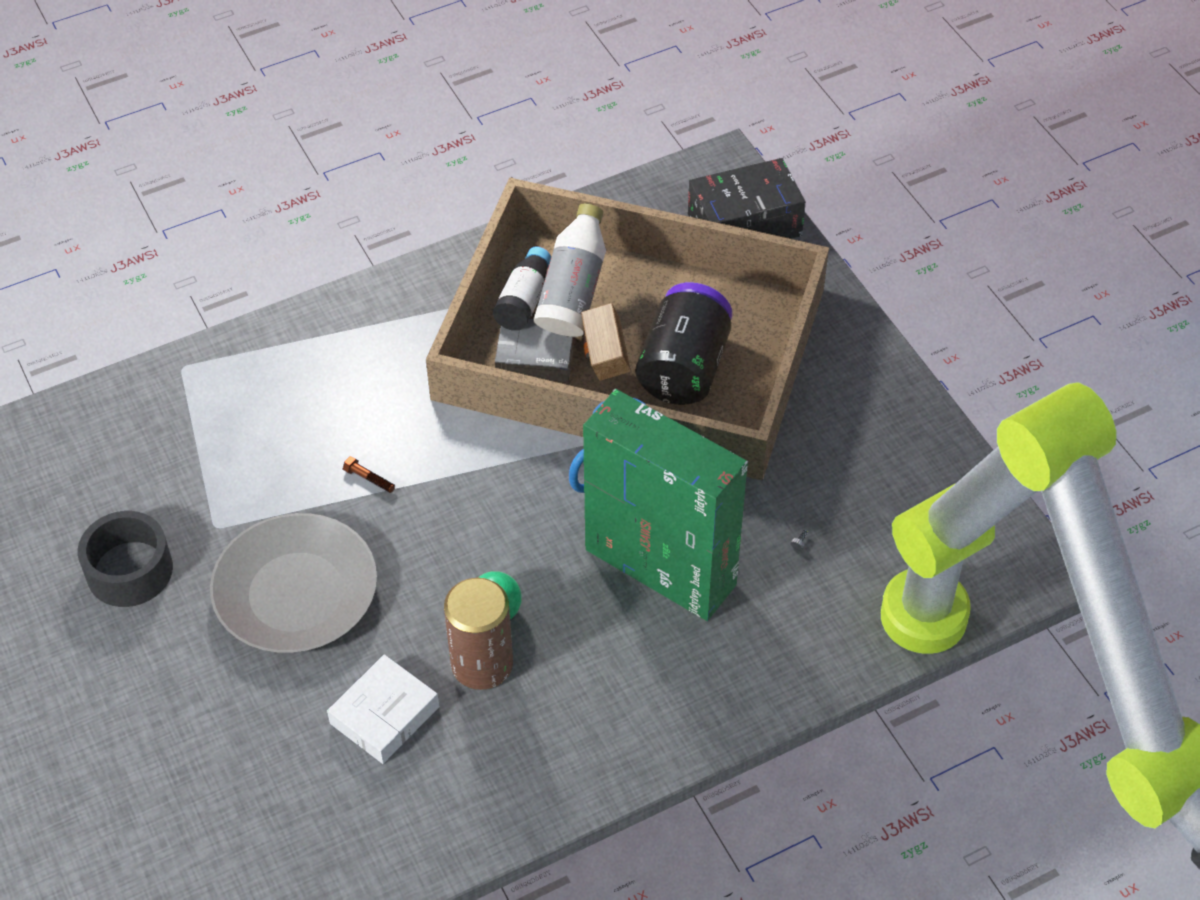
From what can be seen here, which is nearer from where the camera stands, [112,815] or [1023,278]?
[112,815]

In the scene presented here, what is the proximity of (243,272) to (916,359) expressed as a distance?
139.5 cm

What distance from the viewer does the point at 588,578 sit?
2.247 meters

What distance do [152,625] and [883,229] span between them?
167.8 cm

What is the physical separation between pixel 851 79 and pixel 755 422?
58.56 inches

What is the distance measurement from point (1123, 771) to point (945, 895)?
3.260 ft

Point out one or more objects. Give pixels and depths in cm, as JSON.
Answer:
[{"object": "bottle", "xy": [522, 290], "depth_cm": 240.4}, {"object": "plate", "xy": [293, 582], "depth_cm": 224.1}]

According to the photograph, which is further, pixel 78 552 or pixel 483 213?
pixel 483 213

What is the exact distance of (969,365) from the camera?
3.291m

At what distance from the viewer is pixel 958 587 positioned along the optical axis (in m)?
2.196

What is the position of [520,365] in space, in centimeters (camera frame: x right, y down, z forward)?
(-9.3, -9.8, 239.1)

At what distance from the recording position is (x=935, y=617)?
2163mm

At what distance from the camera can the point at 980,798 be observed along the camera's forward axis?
2.831 meters

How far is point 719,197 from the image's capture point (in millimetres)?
2503

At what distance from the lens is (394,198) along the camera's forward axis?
3518 mm

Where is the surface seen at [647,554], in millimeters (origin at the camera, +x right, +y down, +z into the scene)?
(51, 111, 2191)

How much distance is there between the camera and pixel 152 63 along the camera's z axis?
3.722 metres

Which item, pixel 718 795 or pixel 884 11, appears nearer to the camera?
pixel 718 795
